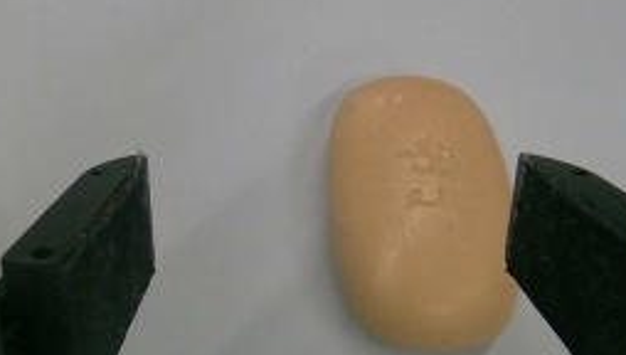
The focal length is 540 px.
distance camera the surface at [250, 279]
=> about 172 mm
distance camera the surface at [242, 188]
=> about 185 mm
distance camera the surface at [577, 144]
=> about 205 mm
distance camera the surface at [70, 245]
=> about 68 mm
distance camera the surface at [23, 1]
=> about 211 mm
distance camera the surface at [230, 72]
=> about 205 mm
